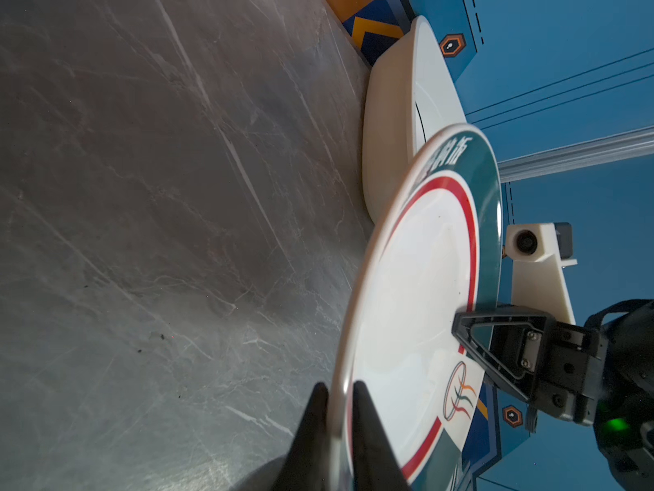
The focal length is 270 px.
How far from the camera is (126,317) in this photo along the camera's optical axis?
6.48 inches

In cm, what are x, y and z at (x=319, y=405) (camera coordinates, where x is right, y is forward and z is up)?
(-0.2, 7.9, -4.2)

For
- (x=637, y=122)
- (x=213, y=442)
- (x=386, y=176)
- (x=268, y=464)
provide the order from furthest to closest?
(x=637, y=122) → (x=386, y=176) → (x=268, y=464) → (x=213, y=442)

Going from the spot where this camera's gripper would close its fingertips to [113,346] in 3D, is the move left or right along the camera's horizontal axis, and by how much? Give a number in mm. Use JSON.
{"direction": "left", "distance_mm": 122}

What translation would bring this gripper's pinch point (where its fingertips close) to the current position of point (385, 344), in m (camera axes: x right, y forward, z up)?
(0.024, 0.038, 0.004)

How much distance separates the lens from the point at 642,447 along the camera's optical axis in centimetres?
21.3

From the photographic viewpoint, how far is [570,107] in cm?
54.2

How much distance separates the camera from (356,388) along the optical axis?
0.086 meters

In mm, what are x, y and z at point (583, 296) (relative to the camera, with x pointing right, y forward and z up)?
(618, 628, -114)

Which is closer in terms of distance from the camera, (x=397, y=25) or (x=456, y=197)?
(x=456, y=197)

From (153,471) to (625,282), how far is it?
887 millimetres

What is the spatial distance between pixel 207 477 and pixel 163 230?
0.157 m

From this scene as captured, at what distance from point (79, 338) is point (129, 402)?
0.142 ft

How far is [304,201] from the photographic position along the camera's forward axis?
0.290m

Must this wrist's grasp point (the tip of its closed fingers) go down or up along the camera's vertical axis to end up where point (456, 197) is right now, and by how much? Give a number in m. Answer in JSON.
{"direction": "up", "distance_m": 0.076}

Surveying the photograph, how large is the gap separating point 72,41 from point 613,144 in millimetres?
945

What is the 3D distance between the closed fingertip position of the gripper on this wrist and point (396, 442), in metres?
0.076

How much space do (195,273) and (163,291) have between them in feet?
0.072

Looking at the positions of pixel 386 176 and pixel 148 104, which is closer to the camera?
pixel 148 104

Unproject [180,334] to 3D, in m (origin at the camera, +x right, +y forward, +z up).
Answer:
(-0.095, 0.186, -0.054)

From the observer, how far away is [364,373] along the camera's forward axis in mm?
117

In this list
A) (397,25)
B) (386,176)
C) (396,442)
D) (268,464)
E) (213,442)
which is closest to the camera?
(396,442)

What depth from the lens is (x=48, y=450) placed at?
0.138m

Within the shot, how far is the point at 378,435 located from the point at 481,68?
1.968ft

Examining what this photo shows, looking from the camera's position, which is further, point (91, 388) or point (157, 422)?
point (157, 422)

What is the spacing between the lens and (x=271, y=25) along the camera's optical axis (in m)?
0.274

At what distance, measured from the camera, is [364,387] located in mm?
87
